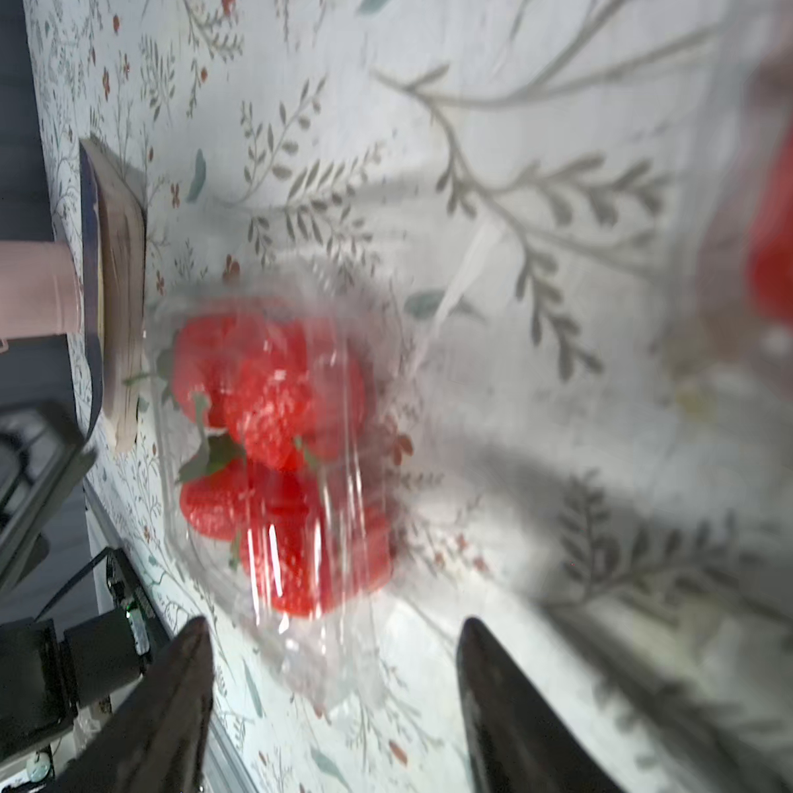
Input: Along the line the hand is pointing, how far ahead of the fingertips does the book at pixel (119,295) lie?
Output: about 21.3 cm
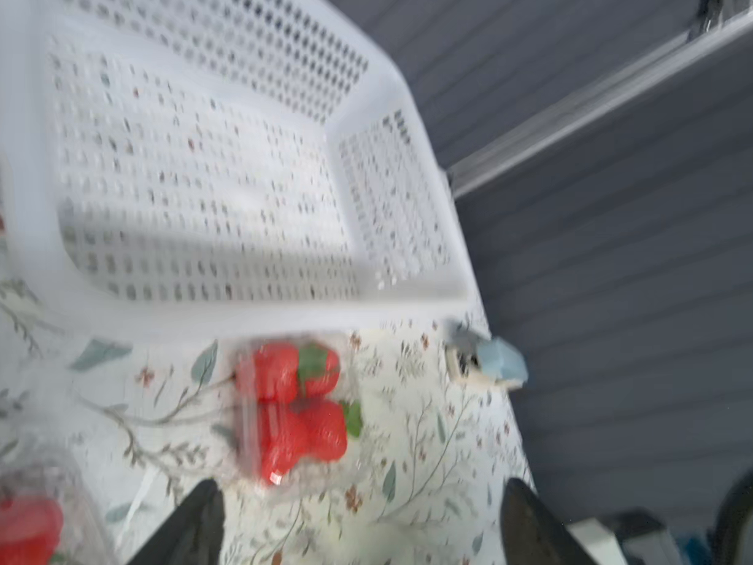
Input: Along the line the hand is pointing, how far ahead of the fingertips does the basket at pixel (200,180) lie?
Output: about 24.7 cm
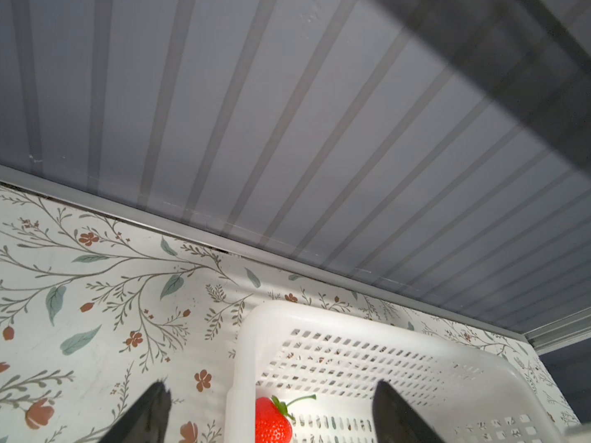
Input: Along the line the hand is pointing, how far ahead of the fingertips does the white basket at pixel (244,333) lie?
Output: about 7.6 cm
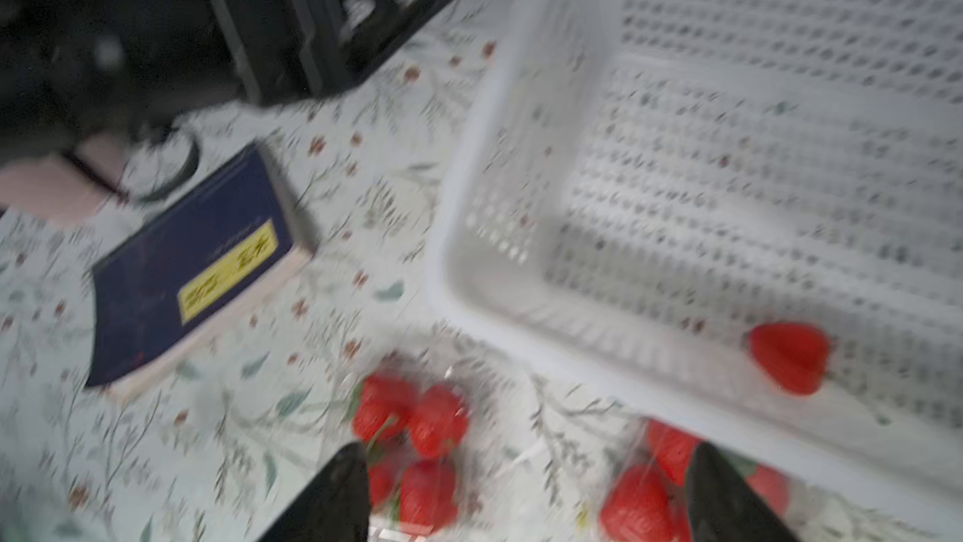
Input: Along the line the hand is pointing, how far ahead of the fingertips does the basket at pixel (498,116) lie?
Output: about 19.9 cm
